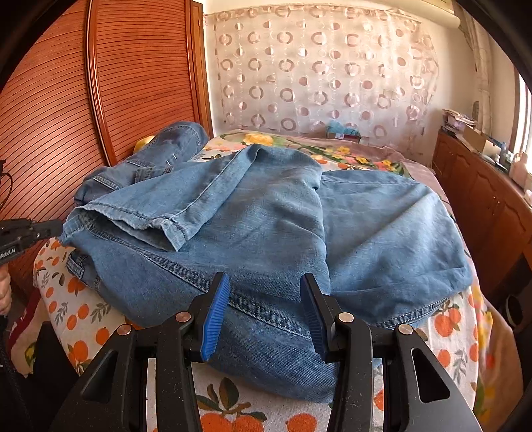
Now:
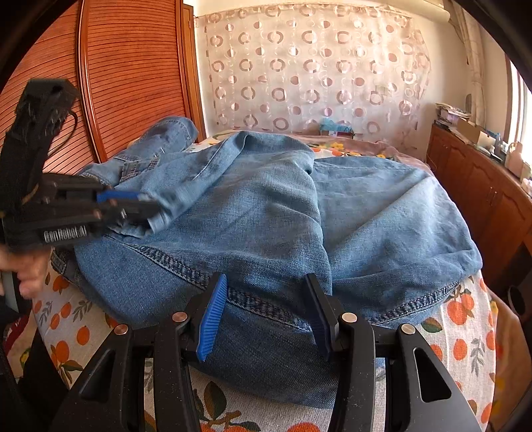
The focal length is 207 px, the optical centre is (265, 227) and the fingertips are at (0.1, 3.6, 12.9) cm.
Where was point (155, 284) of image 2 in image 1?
[172, 293]
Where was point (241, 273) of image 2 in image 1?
[252, 284]
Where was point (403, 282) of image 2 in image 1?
[394, 299]
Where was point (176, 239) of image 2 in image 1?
[190, 246]
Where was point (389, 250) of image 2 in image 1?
[384, 267]
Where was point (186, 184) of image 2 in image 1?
[201, 195]
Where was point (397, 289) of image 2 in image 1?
[388, 304]
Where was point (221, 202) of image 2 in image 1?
[235, 216]
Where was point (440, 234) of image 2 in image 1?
[434, 251]
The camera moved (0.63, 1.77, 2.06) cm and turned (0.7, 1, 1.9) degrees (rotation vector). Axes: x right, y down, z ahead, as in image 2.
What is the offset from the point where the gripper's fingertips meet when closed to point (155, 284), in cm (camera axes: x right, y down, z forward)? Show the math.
Match in image 1: (172, 293)
Lens distortion: too large to triangulate
Depth by eye ≈ 12.6 cm
Right of the camera ≈ -7.7 cm
Down from the camera ≈ 4.0 cm
Offset = (right, down, depth) - fingertips = (-7.7, 4.0, 12.6) - (0.1, 3.6, 12.9) = (-7.8, 0.4, -0.3) cm
Would closing now pinch that exact spot? no
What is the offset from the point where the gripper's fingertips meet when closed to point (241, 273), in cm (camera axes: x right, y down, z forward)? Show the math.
Match in image 1: (252, 284)
Lens distortion: too large to triangulate
Depth by eye ≈ 12.9 cm
Right of the camera = (x - centre x) · depth / focal length = (241 - 265) · 12.9 / 207 = -1.5 cm
Down from the camera = (y - centre y) · depth / focal length = (273 - 227) · 12.9 / 207 = 2.9 cm
Offset = (right, down, depth) - fingertips = (-1.5, 2.9, 12.9) - (0.1, 3.6, 12.9) = (-1.6, -0.7, 0.0) cm
Would closing now pinch that exact spot? yes
